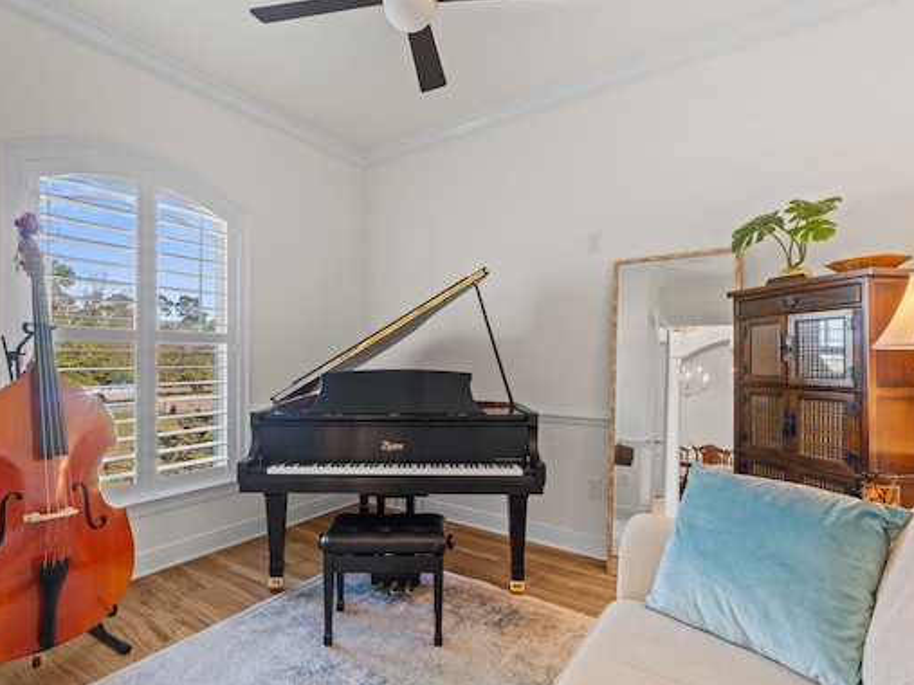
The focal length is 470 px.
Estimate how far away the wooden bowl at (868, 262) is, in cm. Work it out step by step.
Edges: (825, 265), (912, 258)
Real span ~ 35.6 cm
Span in the image = sqrt((912 - 825)**2 + (265 - 258)**2) = 87 px
Distance from the camera = focal length * real span / span in the image = 470 * 35.6 / 87 = 192.3 cm
